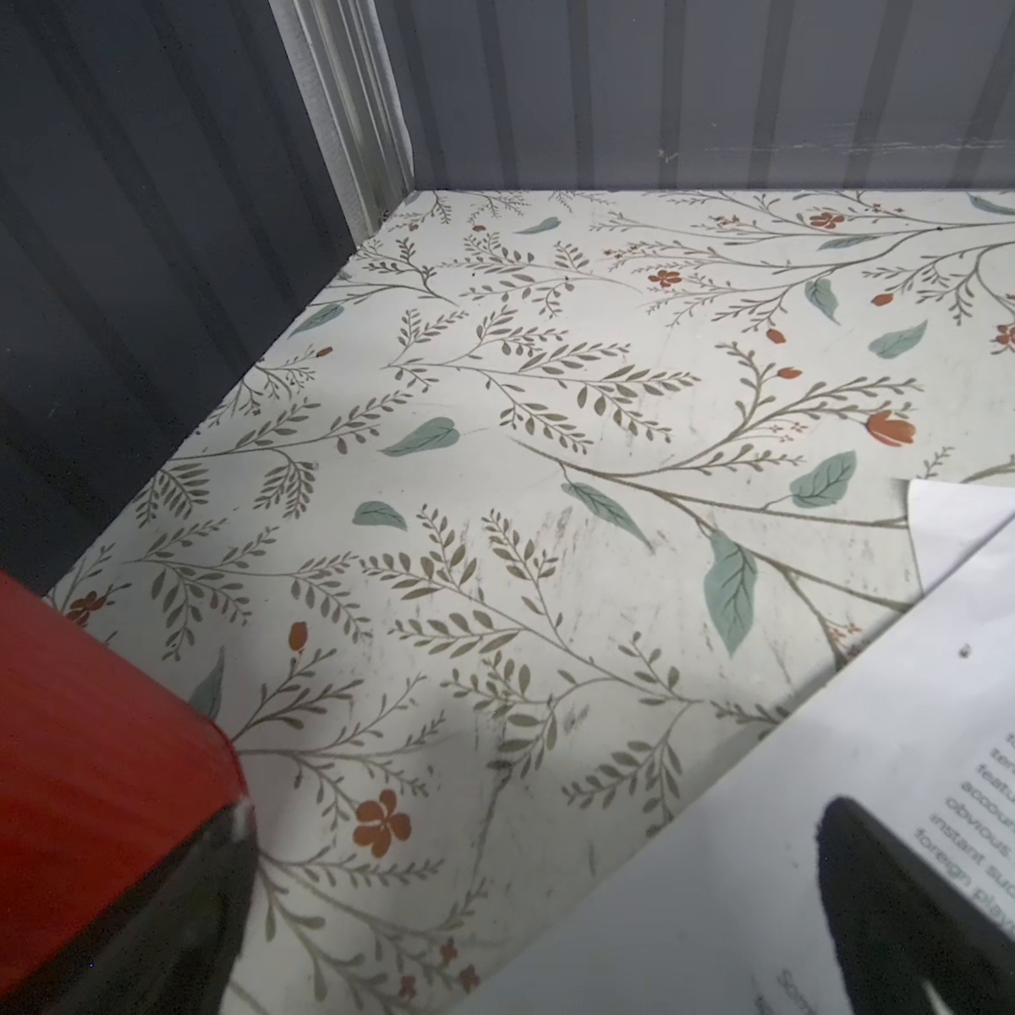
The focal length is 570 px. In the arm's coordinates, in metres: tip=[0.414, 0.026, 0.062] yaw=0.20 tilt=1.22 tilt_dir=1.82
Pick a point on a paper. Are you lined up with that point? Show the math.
Paper: at (954, 516)
Going straight down, the gripper lands at: (560, 902)
Offset right in the image ≈ 0.128 m
Offset up in the image ≈ 0.090 m
Image right, in the arm's axes = (cos(yaw), sin(yaw)) = (cos(0.20), sin(0.20)) = (0.980, 0.199)
Image up, in the arm's axes = (-sin(yaw), cos(yaw)) = (-0.199, 0.980)
Move = offset right · image right + offset up · image up = 0.128 · (0.980, 0.199) + 0.090 · (-0.199, 0.980) = (0.108, 0.114) m
Target = tip + move = (0.414, 0.026) + (0.108, 0.114) = (0.522, 0.140) m
Distance to move = √(0.108² + 0.114²) = 0.157 m
Lined up (within 0.02 m)? 0.157 ≥ 0.02, so no
